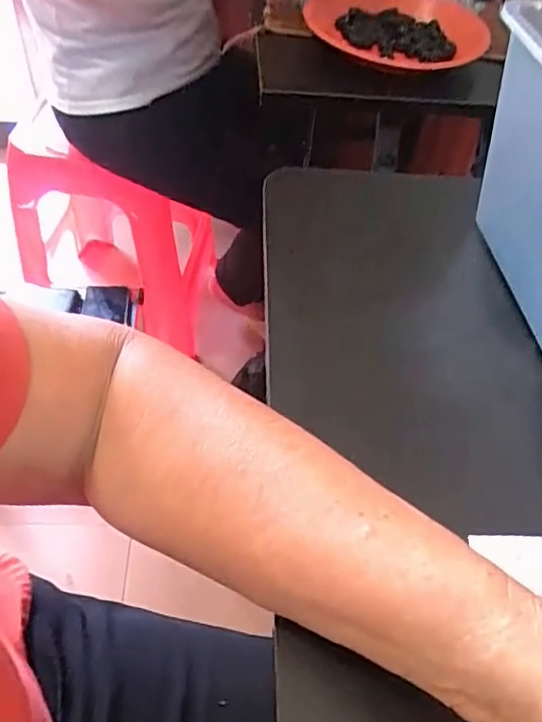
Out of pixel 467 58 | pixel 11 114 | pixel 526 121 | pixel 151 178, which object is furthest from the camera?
pixel 11 114

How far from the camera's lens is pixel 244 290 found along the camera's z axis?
124.7cm

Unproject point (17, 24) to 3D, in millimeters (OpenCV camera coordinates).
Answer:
(-599, -792, 1445)

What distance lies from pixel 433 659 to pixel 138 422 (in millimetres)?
149

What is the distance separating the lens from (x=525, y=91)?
1.281ft

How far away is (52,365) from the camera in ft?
0.831

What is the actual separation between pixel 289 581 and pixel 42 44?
2.853ft

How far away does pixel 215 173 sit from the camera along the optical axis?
3.262ft

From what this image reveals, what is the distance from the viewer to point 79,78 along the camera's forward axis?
85.9cm

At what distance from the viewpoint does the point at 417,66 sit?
2.015 ft

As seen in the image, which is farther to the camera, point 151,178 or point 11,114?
point 11,114

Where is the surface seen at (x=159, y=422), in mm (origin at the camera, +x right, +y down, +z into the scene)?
(-48, 27, 255)

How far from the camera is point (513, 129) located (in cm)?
41.6

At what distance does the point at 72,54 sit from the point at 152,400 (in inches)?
29.20

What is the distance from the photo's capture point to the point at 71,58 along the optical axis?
0.833 metres

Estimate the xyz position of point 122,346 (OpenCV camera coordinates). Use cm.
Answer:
(-7.1, -0.7, 28.4)

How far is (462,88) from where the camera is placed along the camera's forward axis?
2.146 ft

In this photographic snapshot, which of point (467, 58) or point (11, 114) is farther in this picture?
point (11, 114)

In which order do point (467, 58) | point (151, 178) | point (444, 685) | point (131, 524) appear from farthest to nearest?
point (151, 178) → point (467, 58) → point (131, 524) → point (444, 685)

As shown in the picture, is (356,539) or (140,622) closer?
(356,539)

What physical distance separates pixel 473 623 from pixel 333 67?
60.6 cm

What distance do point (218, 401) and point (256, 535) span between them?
65 millimetres

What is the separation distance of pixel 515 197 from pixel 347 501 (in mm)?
306
